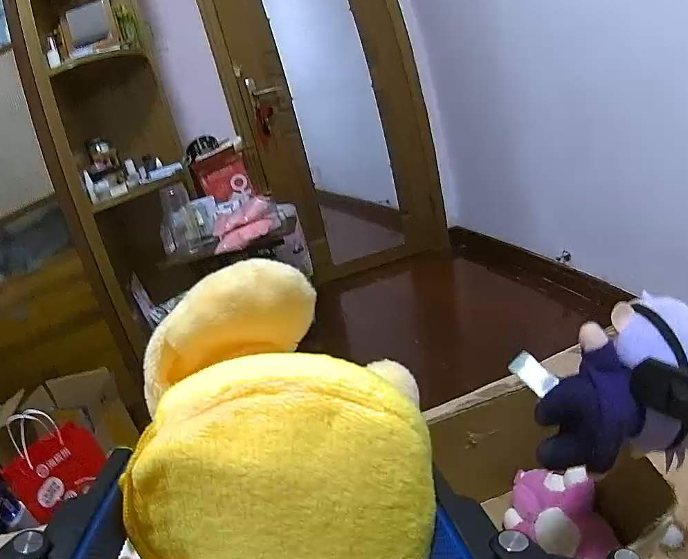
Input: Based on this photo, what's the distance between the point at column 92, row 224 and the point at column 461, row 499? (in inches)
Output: 47.2 inches.
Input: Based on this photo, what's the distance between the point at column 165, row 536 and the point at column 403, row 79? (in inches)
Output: 82.9 inches.
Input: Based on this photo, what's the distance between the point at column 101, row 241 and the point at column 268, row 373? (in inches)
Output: 46.4 inches.
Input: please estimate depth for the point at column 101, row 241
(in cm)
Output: 104.9 centimeters.
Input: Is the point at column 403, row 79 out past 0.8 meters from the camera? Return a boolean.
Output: True
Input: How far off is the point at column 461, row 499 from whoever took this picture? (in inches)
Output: 3.4 inches.
